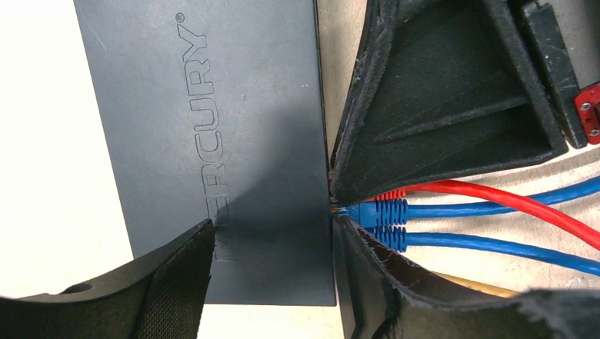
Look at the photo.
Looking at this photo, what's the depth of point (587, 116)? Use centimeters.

That's 8.7 cm.

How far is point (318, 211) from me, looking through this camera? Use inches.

Approximately 5.6 in.

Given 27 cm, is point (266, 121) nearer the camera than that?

Yes

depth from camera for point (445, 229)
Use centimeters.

About 16.7 cm.

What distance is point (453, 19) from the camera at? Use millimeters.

88 mm from the camera.

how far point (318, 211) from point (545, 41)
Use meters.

Somewhere around 0.095 m.

